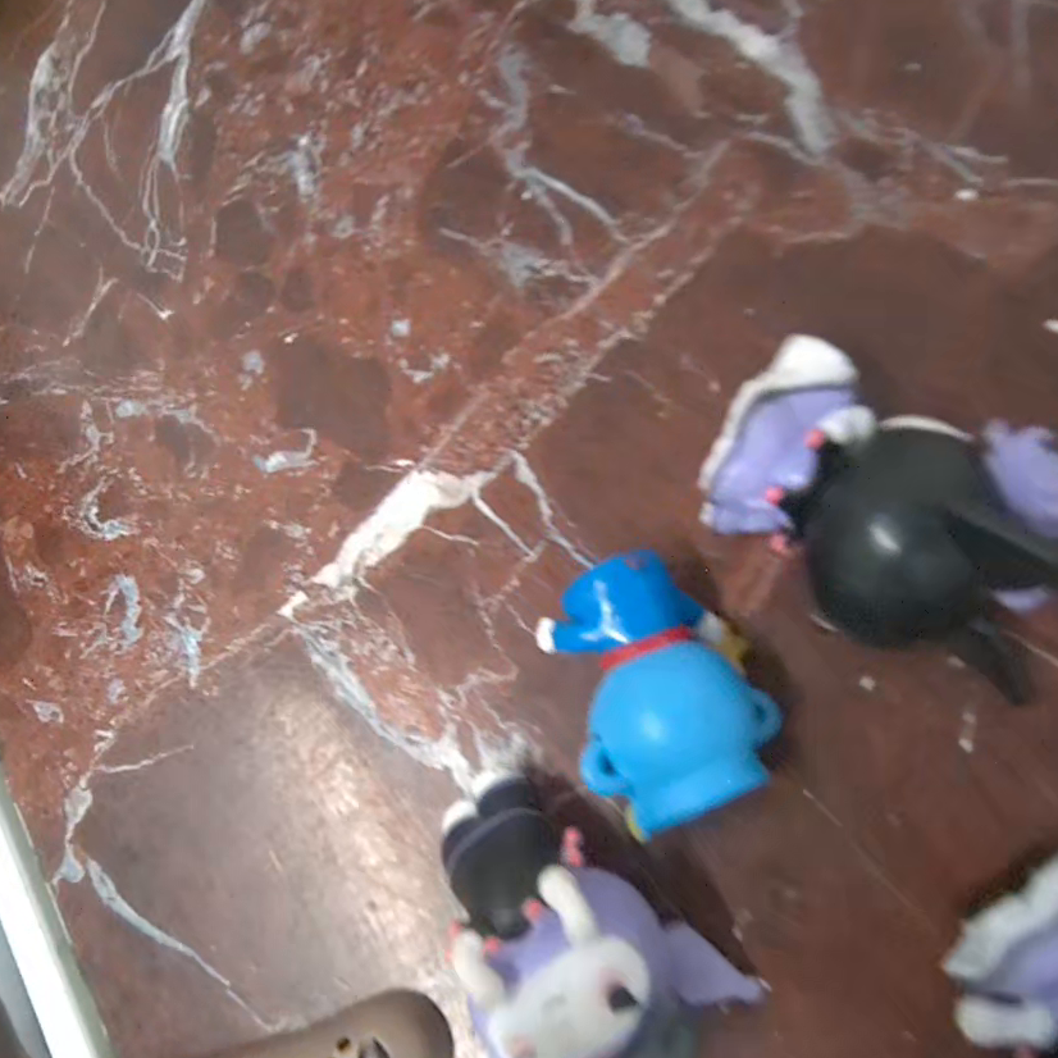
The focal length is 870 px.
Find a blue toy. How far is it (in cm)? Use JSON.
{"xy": [683, 724], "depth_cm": 14.6}
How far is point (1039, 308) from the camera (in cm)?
16.3
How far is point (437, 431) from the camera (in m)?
0.19
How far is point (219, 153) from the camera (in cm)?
22.0
